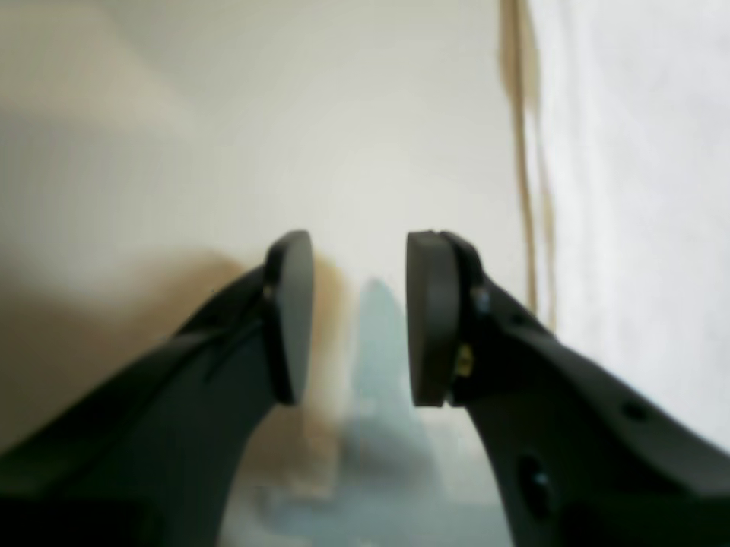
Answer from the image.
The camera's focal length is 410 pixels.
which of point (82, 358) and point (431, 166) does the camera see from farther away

Point (82, 358)

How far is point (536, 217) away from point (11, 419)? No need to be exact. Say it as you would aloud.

Two hundred seventy-seven millimetres

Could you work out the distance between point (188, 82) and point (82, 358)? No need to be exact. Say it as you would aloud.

One hundred forty-seven millimetres

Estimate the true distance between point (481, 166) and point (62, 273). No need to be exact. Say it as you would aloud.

Two hundred thirteen millimetres

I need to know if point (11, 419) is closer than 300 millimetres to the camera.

Yes

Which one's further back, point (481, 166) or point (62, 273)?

Point (62, 273)

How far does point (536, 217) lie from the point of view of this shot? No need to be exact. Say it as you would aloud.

One hundred fifty millimetres

